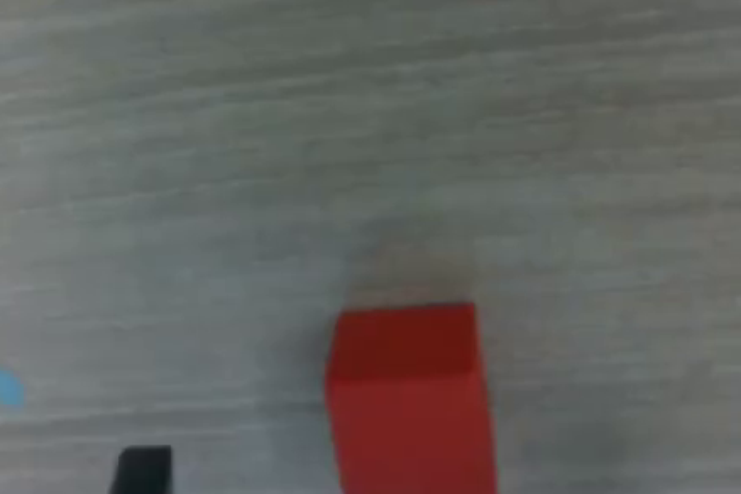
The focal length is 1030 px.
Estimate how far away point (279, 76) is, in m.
0.182
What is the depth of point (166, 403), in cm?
20.5
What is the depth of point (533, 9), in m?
0.171
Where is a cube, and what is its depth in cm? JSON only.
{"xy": [406, 388], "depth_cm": 16.6}
